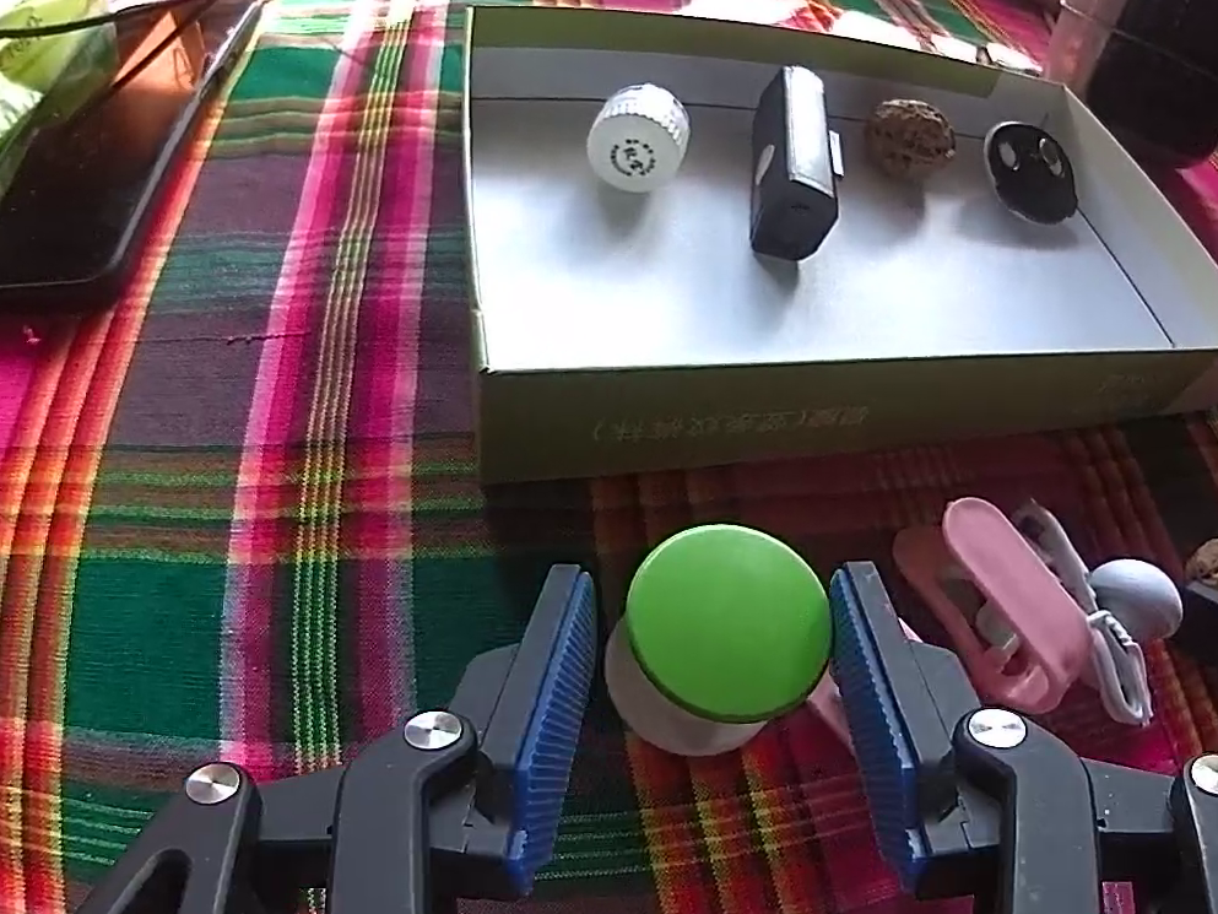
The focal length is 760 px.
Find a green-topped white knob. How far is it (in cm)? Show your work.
Pixel: (727, 623)
Opposite edges: (629, 598), (811, 689)
Size in the image = sqrt((811 - 629)^2 + (689 - 598)^2) = 203 px
Real size ≈ 3.1 cm
Distance from the camera = focal length * real size / size in the image = 760 * 3.1 / 203 = 11.6 cm
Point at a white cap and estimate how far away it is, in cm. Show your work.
Pixel: (639, 136)
Opposite edges: (614, 188), (664, 88)
Size in the image = sqrt((664 - 614)^2 + (188 - 88)^2) = 112 px
Real size ≈ 3.2 cm
Distance from the camera = focal length * real size / size in the image = 760 * 3.2 / 112 = 21.7 cm
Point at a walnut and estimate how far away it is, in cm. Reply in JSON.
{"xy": [911, 139], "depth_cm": 23.8}
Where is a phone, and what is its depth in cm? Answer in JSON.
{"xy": [87, 161], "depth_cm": 16.3}
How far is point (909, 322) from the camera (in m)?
0.21
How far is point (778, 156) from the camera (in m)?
0.20
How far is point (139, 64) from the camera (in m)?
0.20
